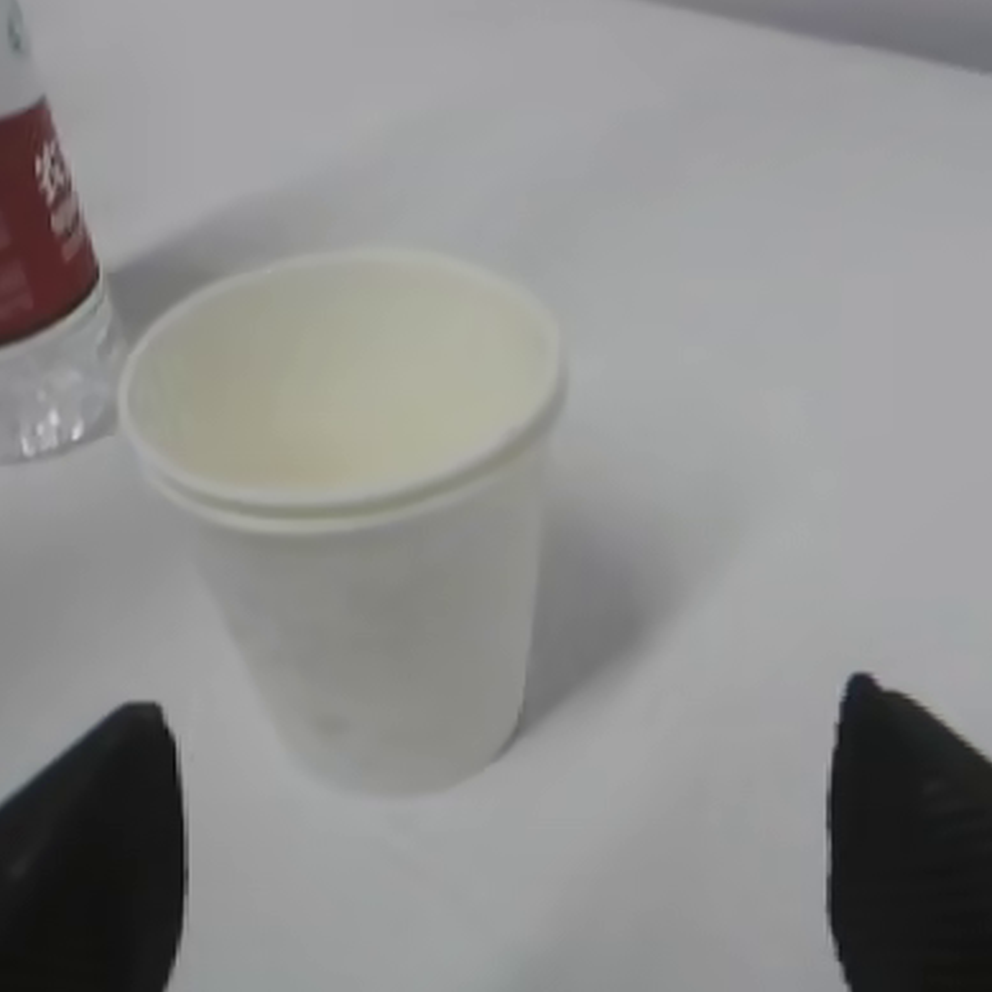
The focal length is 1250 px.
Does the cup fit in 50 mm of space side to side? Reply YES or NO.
NO
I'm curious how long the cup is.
97 mm
